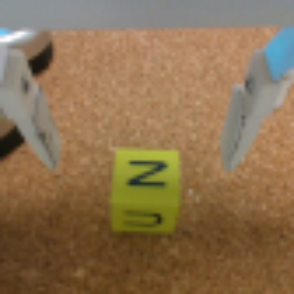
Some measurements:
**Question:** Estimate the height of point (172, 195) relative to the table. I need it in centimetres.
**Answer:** 3.3 centimetres

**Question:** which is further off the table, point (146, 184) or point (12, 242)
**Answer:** point (146, 184)

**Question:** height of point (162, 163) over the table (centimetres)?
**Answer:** 3.4 centimetres

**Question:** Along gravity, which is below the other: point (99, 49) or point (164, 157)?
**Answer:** point (99, 49)

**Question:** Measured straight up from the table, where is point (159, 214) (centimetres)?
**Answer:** 2.3 centimetres

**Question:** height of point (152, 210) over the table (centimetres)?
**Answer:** 2.6 centimetres

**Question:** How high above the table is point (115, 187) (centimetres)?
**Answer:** 3.4 centimetres

